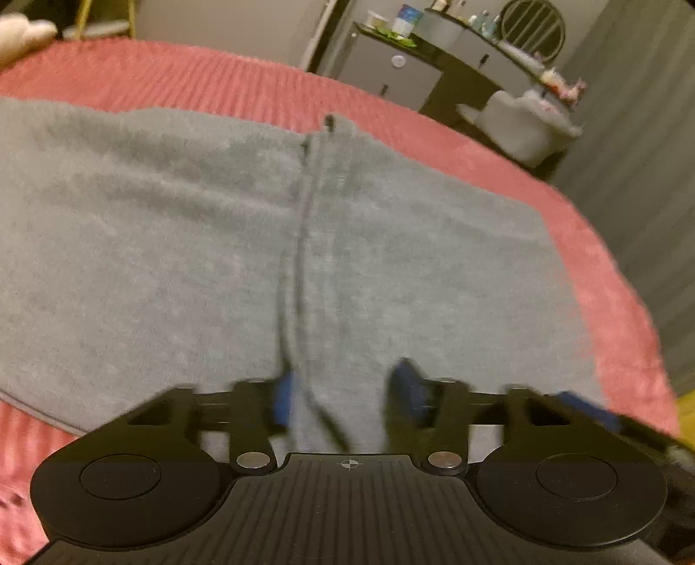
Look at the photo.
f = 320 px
is there a red bedspread here Answer: yes
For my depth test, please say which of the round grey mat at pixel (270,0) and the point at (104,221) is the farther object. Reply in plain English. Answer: I can't answer that: there isn't a round grey mat in the photo.
Point to a light chair. Answer: (521,121)
